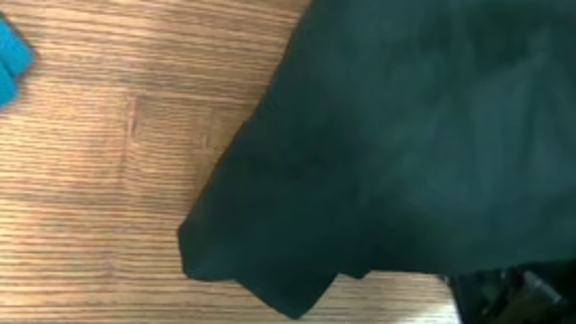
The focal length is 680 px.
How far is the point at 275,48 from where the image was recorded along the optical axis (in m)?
0.320

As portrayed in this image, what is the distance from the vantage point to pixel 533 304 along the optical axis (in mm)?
298

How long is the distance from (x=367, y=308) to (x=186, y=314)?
101 mm

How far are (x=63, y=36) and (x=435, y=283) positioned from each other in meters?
0.236

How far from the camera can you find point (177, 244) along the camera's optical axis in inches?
11.97

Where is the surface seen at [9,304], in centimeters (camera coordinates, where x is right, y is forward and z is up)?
(-11.6, 26.8, -6.0)

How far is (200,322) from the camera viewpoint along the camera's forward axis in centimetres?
31.3

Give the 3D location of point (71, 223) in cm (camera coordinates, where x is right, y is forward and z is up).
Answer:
(-9.2, 27.8, -2.6)

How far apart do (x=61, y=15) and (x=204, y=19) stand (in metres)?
0.064

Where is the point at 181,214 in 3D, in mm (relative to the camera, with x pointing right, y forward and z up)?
(-49, 304, -24)

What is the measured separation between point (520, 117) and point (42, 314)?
0.678 ft

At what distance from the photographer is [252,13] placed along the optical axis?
31.2 cm

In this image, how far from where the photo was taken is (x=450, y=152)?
0.867ft

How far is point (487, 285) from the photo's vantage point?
324 mm

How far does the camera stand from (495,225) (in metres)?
0.272

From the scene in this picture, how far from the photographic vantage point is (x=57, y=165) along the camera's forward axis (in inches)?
10.74
